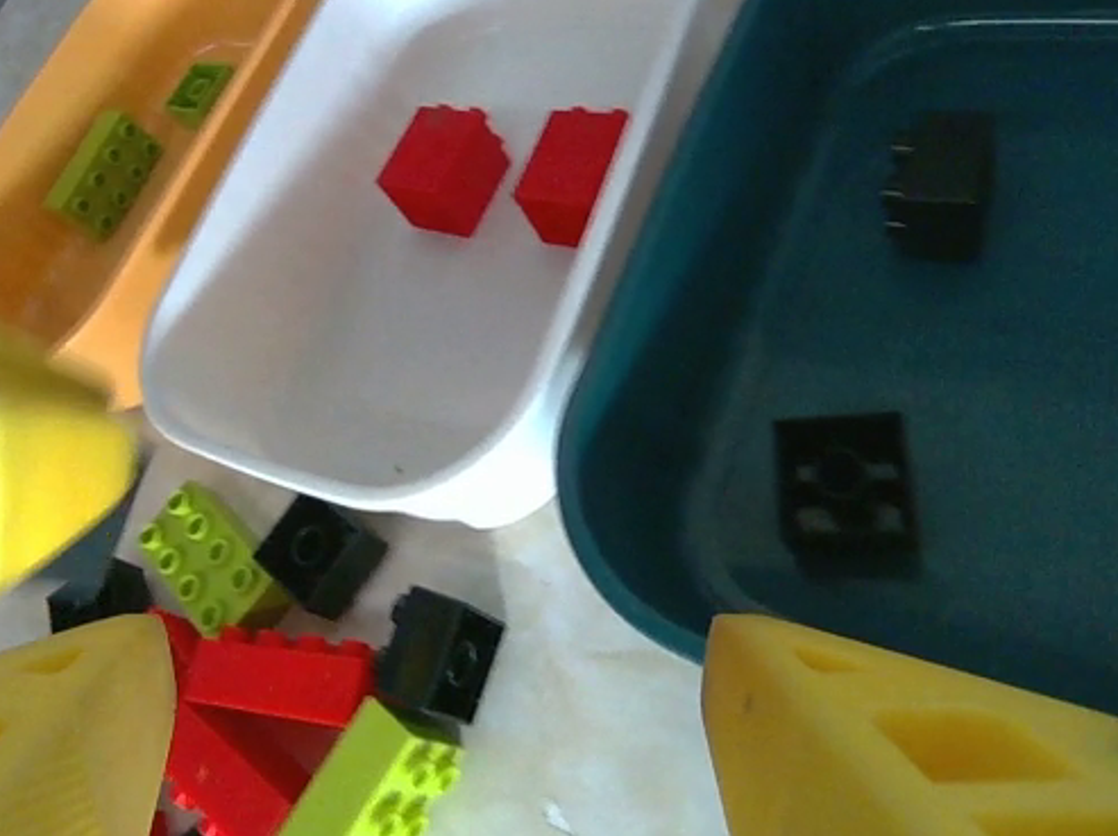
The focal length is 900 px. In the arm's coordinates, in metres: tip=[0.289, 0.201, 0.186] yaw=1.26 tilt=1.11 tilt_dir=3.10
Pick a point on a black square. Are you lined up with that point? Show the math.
Black square: pixel (320, 551)
Where the gripper would land if lowered vertically: (761, 805)
Error right in the picture: about -0.121 m
Error up in the picture: about 0.080 m
Picture right, in the arm's axes = (cos(yaw), sin(yaw)) = (cos(1.26), sin(1.26)) = (0.306, 0.952)
Picture up, in the arm's axes = (-sin(yaw), cos(yaw)) = (-0.952, 0.306)
Move = error right * picture right + error up * picture up = -0.121 * (0.306, 0.952) + 0.080 * (-0.952, 0.306) = (-0.113, -0.091) m
Target = tip + move = (0.289, 0.201) + (-0.113, -0.091) = (0.176, 0.110) m
Length of the move = sqrt((-0.113)^2 + (-0.091)^2) = 0.145 m
Lined up (within 0.02 m)? 0.145 >= 0.02, so no
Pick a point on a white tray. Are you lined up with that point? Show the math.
White tray: pixel (345, 354)
Where the gripper would land if lowered vertically: (761, 805)
Error right in the picture: about -0.127 m
Error up in the picture: about 0.166 m
Picture right, in the arm's axes = (cos(yaw), sin(yaw)) = (cos(1.26), sin(1.26)) = (0.306, 0.952)
Picture up, in the arm's axes = (-sin(yaw), cos(yaw)) = (-0.952, 0.306)
Move = error right * picture right + error up * picture up = -0.127 * (0.306, 0.952) + 0.166 * (-0.952, 0.306) = (-0.197, -0.070) m
Target = tip + move = (0.289, 0.201) + (-0.197, -0.070) = (0.092, 0.131) m
Length of the move = sqrt((-0.197)^2 + (-0.070)^2) = 0.209 m
Lined up (within 0.02 m)? 0.209 >= 0.02, so no
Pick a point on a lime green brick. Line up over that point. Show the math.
Lime green brick: pixel (198, 542)
Where the gripper would land if lowered vertically: (761, 805)
Error right in the picture: about -0.177 m
Error up in the picture: about 0.092 m
Picture right, in the arm's axes = (cos(yaw), sin(yaw)) = (cos(1.26), sin(1.26)) = (0.306, 0.952)
Picture up, in the arm's axes = (-sin(yaw), cos(yaw)) = (-0.952, 0.306)
Move = error right * picture right + error up * picture up = -0.177 * (0.306, 0.952) + 0.092 * (-0.952, 0.306) = (-0.142, -0.140) m
Target = tip + move = (0.289, 0.201) + (-0.142, -0.140) = (0.147, 0.061) m
Length of the move = sqrt((-0.142)^2 + (-0.140)^2) = 0.199 m
Lined up before the move (within 0.02 m)? 0.199 >= 0.02, so no
